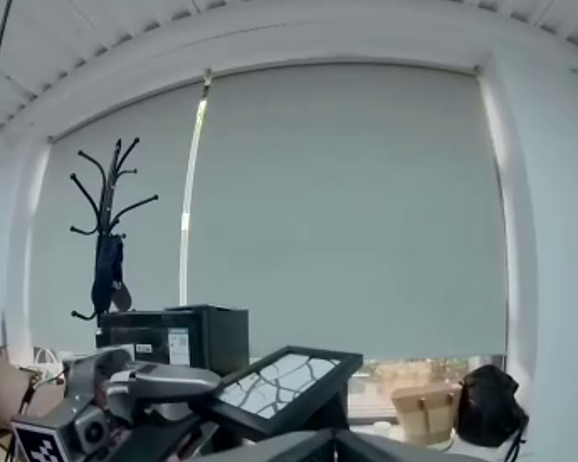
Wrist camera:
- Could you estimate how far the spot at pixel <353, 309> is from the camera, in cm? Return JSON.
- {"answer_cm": 110.8}
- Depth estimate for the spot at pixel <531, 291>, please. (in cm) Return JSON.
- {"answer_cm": 82.4}
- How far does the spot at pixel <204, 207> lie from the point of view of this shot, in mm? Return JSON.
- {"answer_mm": 1398}
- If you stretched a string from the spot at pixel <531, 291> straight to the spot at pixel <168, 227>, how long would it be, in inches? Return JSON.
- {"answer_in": 74.0}
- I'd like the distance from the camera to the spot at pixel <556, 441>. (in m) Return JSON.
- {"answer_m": 0.538}
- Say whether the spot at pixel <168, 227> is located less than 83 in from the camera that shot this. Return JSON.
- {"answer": true}
